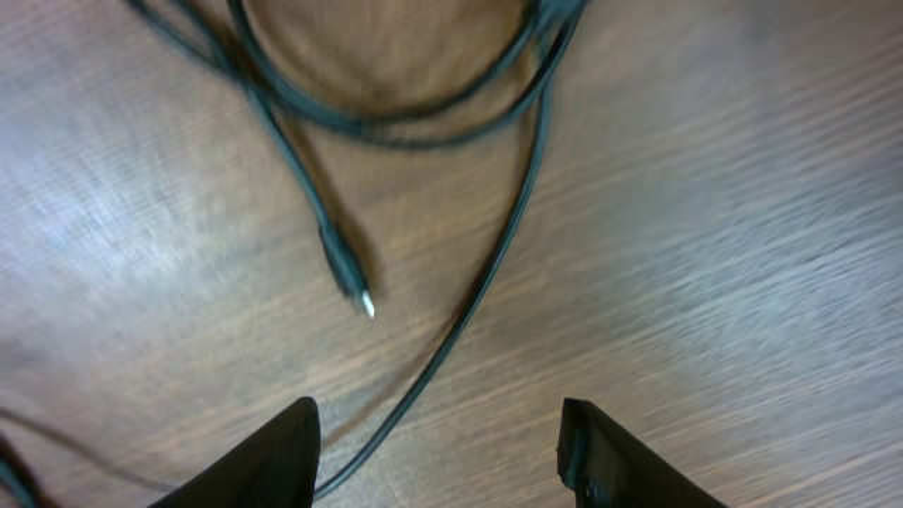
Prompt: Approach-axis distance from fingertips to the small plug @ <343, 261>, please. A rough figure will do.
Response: Approx. 2 in

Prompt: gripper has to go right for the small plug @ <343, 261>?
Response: No

